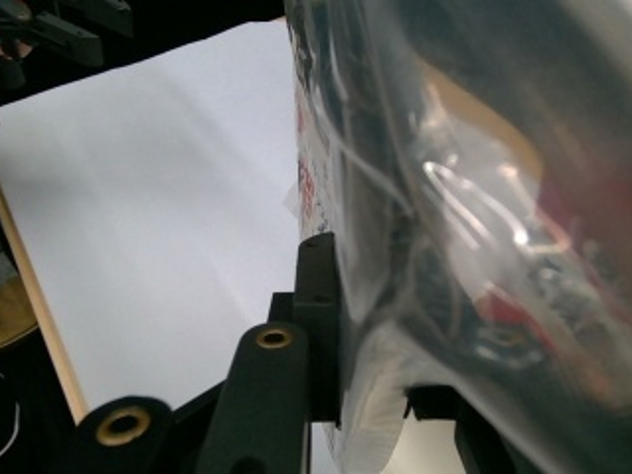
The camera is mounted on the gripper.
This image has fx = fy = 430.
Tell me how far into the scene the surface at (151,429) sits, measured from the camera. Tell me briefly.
Roughly 2.3 inches from the viewpoint.
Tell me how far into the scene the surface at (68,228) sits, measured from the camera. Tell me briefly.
Roughly 17.6 inches from the viewpoint.
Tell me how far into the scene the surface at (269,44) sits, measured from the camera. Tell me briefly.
Roughly 24.9 inches from the viewpoint.
